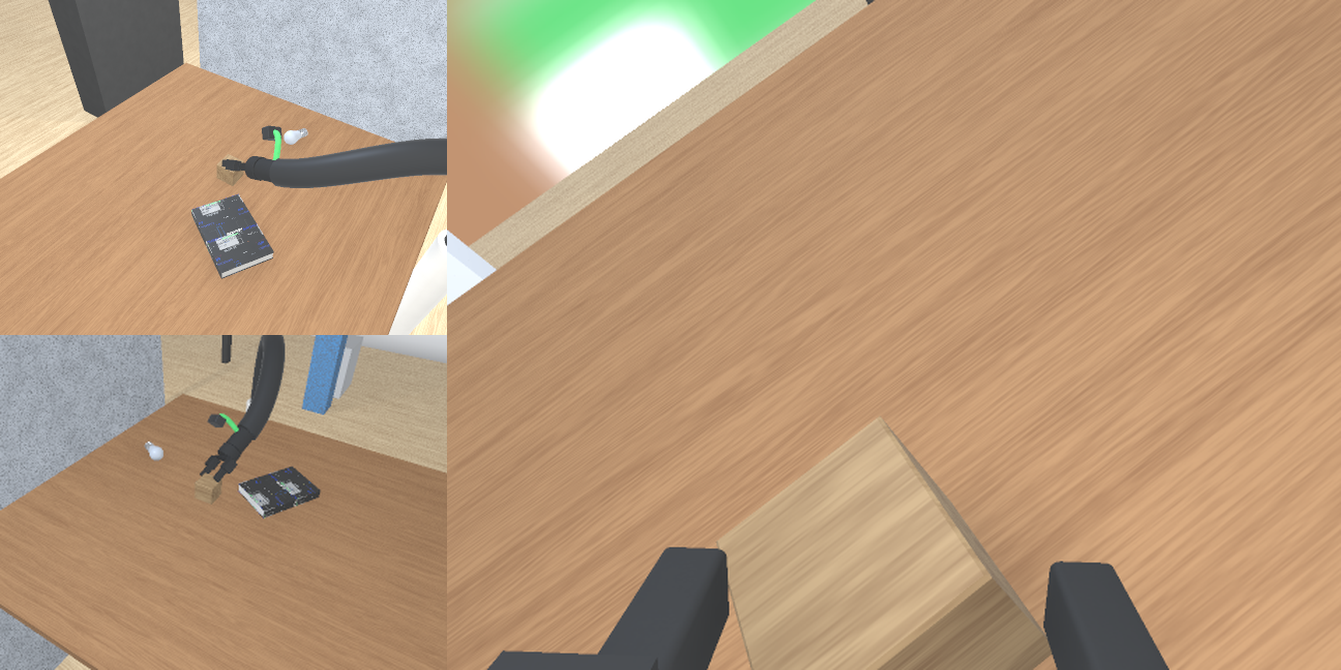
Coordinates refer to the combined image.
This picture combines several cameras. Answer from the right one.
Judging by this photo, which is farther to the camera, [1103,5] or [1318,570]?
[1103,5]

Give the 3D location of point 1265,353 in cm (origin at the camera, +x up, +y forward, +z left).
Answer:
(-0.5, 17.5, -10.9)

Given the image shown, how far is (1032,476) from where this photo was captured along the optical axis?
182 mm

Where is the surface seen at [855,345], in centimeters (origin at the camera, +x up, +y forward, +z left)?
(-0.4, 25.7, 1.6)

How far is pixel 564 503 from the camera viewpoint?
0.903 ft

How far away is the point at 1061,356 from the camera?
20.6 centimetres

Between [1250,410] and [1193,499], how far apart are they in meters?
0.03

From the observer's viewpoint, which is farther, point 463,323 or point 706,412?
point 463,323

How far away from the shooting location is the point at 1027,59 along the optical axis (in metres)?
0.35

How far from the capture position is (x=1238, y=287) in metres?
0.19

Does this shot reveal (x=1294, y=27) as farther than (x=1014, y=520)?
Yes

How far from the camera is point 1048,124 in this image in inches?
11.84

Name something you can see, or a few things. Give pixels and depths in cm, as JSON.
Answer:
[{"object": "block", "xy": [872, 572], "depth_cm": 12.6}]

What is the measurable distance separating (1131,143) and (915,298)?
0.384 ft

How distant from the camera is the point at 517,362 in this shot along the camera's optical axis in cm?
39.3

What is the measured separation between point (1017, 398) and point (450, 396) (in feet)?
1.30

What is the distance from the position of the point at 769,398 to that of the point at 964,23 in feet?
1.04

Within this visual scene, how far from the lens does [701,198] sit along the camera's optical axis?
43.5cm
